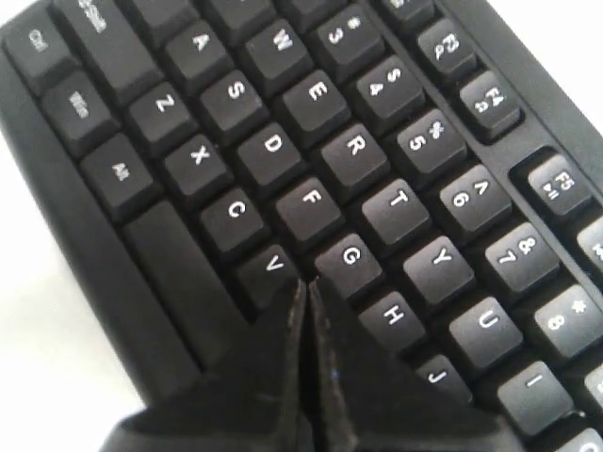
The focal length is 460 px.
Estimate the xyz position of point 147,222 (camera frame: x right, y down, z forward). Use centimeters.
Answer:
(-4.4, 0.4, 13.4)

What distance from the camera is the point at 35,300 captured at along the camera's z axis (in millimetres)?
151

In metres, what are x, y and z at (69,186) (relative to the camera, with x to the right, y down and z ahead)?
(-0.070, -0.006, 0.141)

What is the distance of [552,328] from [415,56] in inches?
3.18

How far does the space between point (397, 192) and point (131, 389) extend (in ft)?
0.332

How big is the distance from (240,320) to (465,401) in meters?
0.061

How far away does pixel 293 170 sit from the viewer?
0.428 feet

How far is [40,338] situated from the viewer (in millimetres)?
150

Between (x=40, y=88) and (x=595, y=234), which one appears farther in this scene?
(x=40, y=88)

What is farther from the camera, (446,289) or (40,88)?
(40,88)

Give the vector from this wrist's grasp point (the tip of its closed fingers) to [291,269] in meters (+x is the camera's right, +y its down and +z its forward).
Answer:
(-0.004, -0.017, 0.007)

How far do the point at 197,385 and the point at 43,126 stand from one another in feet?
0.366

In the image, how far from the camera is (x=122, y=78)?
0.139 m

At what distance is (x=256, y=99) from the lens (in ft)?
0.439

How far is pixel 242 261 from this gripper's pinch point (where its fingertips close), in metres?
0.028

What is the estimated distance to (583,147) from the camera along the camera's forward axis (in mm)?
127

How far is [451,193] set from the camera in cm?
12.5

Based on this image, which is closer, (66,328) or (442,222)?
(442,222)

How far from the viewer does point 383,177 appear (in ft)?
0.425

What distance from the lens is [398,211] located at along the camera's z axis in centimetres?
12.6

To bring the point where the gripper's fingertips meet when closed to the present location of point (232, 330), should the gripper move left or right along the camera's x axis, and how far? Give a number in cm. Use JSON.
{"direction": "left", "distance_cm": 2.0}

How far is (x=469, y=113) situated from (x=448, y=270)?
4.3 centimetres

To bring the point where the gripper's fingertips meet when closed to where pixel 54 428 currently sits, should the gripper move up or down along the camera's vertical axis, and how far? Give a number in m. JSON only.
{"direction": "down", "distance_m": 0.035}

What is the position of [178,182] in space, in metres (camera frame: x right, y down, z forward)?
(-0.035, -0.007, 0.133)

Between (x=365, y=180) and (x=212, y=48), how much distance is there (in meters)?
0.060
